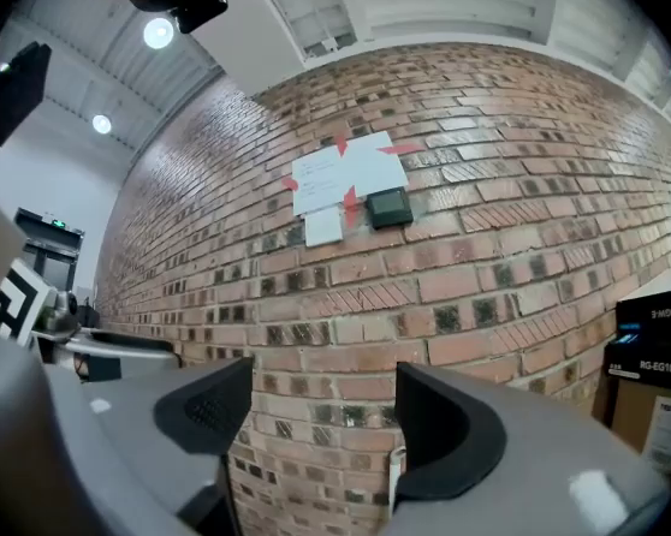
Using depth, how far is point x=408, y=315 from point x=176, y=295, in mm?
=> Around 817 millimetres.
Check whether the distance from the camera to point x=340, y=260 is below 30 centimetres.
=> No.
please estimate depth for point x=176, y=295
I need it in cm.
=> Around 57.7 centimetres.
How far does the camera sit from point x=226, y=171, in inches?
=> Around 25.4 inches.
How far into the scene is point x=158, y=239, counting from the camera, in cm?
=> Around 75.7 centimetres.
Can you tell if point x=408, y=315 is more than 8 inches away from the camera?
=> Yes.
